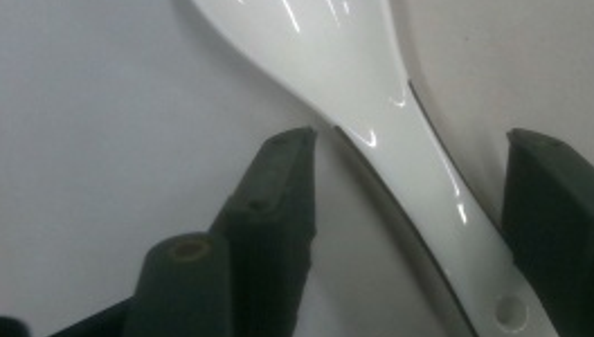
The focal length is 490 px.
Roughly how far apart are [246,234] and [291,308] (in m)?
0.015

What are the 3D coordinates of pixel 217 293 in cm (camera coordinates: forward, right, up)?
(5.9, -0.9, -1.4)

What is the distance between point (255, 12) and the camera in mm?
112

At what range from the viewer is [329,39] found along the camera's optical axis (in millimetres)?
111

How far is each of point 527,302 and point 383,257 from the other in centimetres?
3.1

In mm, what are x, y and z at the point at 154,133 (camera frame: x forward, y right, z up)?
(119, -33, 8)

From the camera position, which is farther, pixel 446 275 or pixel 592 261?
pixel 446 275

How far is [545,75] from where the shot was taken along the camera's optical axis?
11.0cm

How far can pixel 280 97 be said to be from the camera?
4.60 inches

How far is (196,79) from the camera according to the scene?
0.120 m

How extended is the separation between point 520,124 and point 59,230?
0.354ft

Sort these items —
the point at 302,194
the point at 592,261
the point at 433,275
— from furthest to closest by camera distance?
the point at 433,275 > the point at 302,194 > the point at 592,261

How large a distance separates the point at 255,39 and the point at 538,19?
0.228 ft

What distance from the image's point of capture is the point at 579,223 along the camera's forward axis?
65 millimetres

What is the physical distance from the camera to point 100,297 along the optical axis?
0.378 feet

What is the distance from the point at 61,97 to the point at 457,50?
0.095 metres

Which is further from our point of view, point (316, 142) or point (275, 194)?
point (316, 142)

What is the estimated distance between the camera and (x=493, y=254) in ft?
0.311

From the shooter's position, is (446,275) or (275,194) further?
(446,275)

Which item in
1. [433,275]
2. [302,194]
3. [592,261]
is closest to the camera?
[592,261]

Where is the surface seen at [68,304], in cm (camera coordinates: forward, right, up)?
(11.6, -4.9, -2.9)

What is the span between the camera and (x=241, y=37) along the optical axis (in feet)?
0.366

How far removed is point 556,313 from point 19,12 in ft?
0.447
